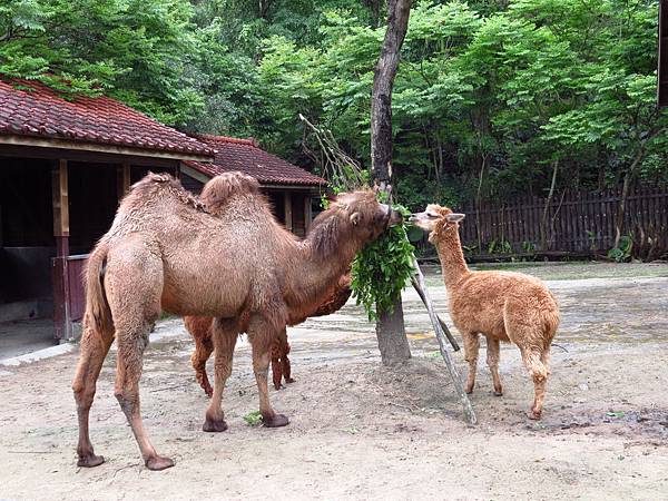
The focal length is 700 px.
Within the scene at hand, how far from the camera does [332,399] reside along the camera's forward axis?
6.35m

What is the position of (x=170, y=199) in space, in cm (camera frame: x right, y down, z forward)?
(-127, -39, 547)

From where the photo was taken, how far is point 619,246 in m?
20.1

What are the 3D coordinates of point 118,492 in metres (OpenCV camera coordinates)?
(-1.36, 1.53, 4.45)

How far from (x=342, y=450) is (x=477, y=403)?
168cm

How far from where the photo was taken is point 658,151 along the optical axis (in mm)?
19922

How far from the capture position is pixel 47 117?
33.4 feet

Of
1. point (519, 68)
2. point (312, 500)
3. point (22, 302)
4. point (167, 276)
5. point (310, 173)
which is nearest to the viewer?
point (312, 500)

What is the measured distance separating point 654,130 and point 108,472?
712 inches

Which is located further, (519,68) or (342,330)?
(519,68)

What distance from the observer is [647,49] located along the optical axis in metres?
18.3

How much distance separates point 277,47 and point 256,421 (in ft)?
68.1

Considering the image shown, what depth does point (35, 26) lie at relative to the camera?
43.3 feet

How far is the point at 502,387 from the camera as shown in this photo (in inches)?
259

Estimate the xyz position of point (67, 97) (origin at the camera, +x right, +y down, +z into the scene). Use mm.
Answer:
(-4735, -2718, 12484)

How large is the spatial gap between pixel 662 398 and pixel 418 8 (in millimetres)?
19338

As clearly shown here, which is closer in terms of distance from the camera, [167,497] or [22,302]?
[167,497]

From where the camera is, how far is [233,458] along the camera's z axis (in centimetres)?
503

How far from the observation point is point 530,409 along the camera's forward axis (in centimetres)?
594

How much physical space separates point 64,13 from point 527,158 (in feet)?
47.3

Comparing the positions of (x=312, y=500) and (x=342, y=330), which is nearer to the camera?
(x=312, y=500)

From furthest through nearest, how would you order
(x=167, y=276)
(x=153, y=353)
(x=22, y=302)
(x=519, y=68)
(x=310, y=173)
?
(x=310, y=173), (x=519, y=68), (x=22, y=302), (x=153, y=353), (x=167, y=276)

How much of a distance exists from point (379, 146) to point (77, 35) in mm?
11118
